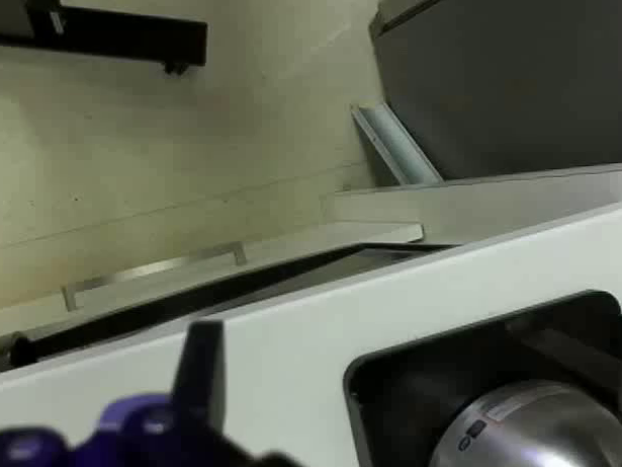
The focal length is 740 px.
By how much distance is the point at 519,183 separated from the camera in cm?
75.7

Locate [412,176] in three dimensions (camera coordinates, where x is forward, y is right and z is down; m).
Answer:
(1.302, 0.175, -0.098)

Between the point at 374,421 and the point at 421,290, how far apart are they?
0.316 ft

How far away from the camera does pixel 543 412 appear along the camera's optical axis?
47.1 cm

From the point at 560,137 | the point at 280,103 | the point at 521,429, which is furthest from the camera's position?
the point at 280,103

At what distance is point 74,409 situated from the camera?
45.4 cm

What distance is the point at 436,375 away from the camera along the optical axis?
0.509 meters

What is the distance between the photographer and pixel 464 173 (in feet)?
4.091

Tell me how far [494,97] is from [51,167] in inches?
28.82

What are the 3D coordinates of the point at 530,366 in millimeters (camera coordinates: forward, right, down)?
(530, 156, 95)

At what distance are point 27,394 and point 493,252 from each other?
0.328 m

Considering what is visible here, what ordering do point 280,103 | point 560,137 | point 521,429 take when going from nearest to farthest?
point 521,429 → point 560,137 → point 280,103

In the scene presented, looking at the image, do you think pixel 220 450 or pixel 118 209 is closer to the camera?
pixel 220 450

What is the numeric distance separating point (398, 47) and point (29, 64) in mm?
636

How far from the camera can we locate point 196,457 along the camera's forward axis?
4.10 inches

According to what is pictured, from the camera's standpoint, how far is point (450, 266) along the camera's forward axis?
0.525m

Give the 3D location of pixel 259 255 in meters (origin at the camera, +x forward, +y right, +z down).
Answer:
(1.032, -0.072, 0.031)

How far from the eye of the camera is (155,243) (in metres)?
1.320

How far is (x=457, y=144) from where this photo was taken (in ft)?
4.083

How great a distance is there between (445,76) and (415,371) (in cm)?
81.3

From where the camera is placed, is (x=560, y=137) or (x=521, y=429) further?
(x=560, y=137)

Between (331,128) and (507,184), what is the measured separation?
662 mm

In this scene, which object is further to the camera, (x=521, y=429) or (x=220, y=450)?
(x=521, y=429)
